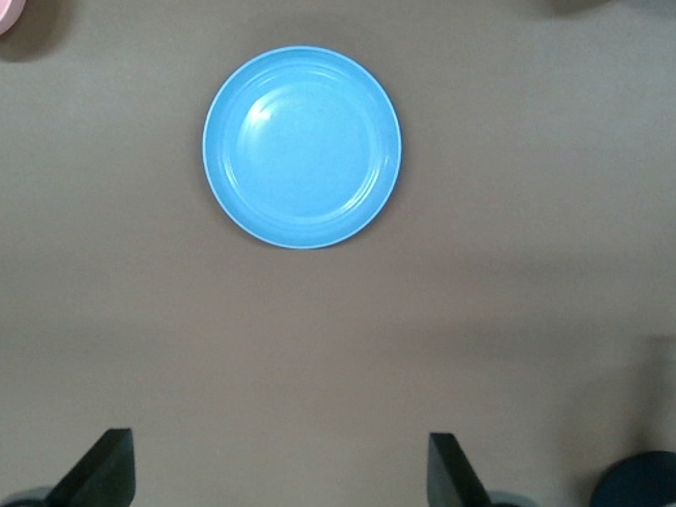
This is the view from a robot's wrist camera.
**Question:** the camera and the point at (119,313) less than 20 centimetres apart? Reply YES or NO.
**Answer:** NO

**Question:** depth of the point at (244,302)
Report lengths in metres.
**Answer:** 0.553 metres

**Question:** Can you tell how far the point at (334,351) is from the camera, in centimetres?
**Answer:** 56.6 centimetres

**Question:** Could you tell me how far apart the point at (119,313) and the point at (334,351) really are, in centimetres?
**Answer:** 24.6 centimetres

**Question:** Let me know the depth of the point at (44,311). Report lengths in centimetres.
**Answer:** 55.0 centimetres

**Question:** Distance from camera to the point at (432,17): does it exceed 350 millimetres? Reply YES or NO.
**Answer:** YES

